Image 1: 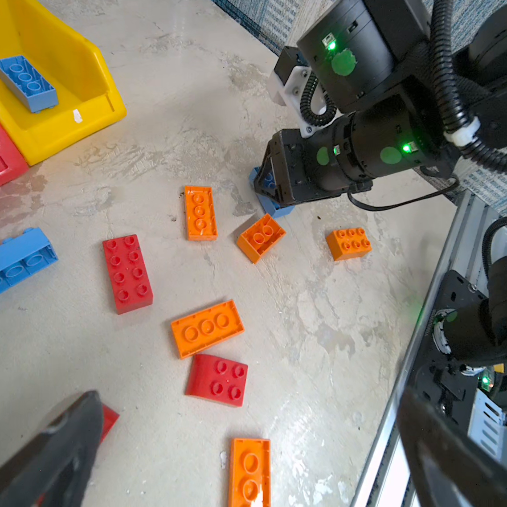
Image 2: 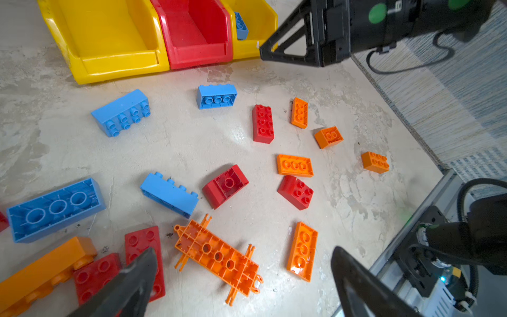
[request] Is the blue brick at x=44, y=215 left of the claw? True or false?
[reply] True.
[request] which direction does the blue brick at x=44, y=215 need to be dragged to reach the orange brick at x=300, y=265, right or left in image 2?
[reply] right
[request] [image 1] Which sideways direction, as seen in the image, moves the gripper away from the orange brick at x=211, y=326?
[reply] right
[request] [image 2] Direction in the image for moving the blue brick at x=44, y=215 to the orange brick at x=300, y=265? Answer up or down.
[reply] down
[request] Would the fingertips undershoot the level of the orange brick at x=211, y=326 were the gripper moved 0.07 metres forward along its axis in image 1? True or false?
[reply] True.
